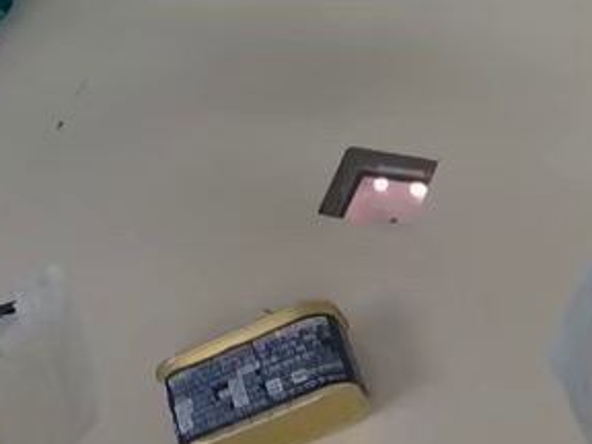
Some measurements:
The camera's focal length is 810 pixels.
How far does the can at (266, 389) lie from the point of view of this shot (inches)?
15.2 in
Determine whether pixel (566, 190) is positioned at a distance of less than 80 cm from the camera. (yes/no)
yes
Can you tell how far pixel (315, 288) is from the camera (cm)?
47.1 cm
